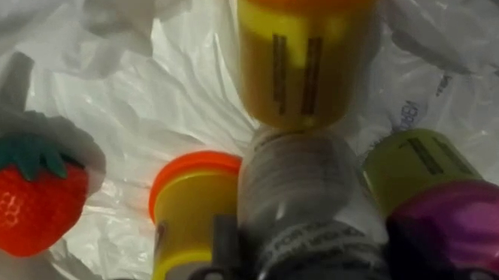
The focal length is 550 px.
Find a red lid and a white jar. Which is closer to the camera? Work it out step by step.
Red lid: at (207, 158), depth: about 22.4 cm
White jar: at (310, 222), depth: about 14.4 cm
Depths: 14.4 < 22.4
Closer: white jar
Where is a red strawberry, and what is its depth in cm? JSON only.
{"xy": [26, 183], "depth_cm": 19.8}
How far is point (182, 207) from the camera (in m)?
0.212
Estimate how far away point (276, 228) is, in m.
0.147
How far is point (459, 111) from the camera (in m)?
0.213
